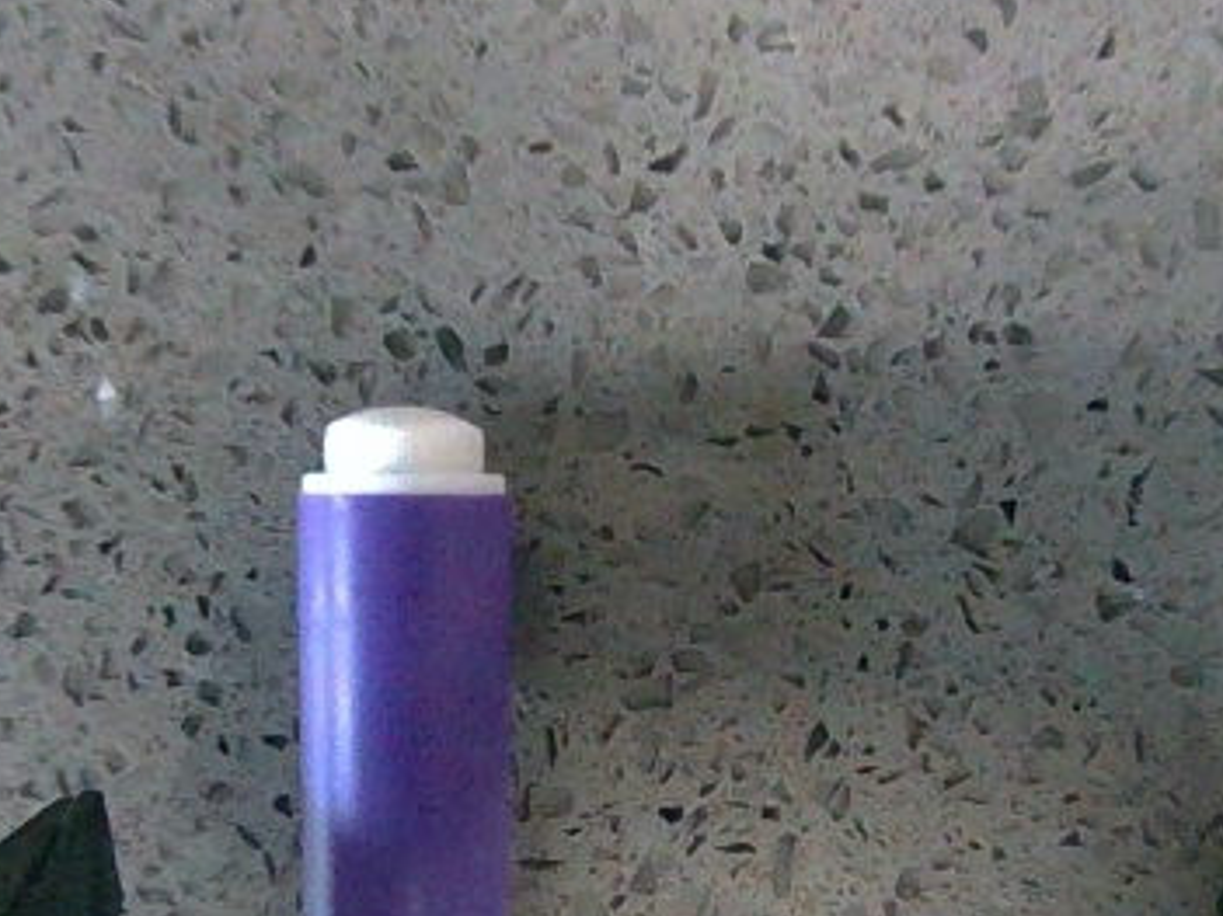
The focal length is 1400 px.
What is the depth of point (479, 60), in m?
0.11
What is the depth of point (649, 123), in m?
0.10
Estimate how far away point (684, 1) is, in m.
0.10
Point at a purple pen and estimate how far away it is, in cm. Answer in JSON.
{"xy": [402, 513], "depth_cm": 9.5}
